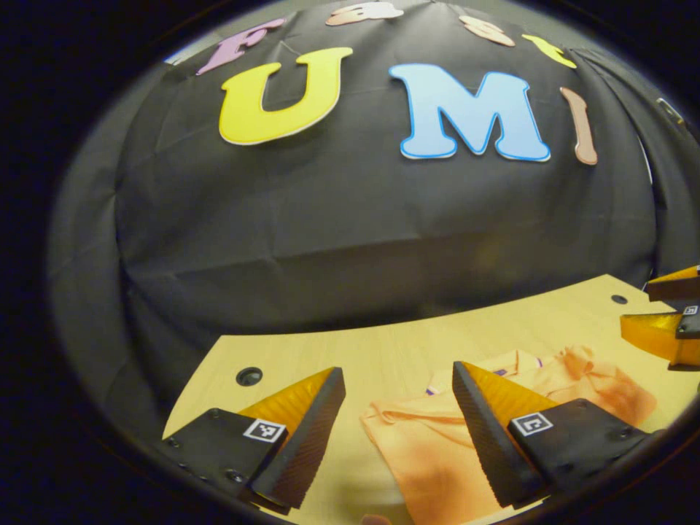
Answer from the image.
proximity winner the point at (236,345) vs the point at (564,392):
the point at (564,392)
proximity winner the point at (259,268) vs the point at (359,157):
the point at (359,157)
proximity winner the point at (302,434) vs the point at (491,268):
the point at (302,434)
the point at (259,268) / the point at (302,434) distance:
440 millimeters
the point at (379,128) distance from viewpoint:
376 millimeters
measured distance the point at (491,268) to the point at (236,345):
593 millimeters
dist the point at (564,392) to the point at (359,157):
553 millimeters
